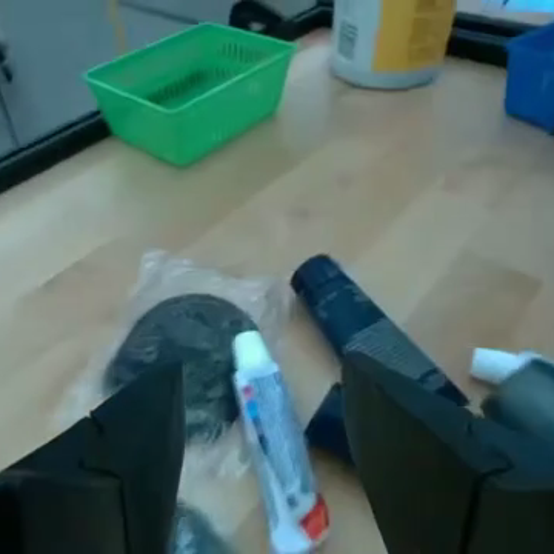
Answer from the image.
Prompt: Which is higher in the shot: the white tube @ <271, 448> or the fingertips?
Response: the fingertips

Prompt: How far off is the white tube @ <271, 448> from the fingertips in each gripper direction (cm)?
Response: 1.2cm right, then 7.6cm down, then 7.0cm forward

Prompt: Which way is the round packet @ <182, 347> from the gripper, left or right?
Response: left

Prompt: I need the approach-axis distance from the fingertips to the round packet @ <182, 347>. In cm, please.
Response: 13.5cm

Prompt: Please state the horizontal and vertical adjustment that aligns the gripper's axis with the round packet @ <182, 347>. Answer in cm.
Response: 2.8cm left, then 6.4cm down

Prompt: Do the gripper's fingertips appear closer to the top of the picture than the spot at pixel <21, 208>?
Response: no

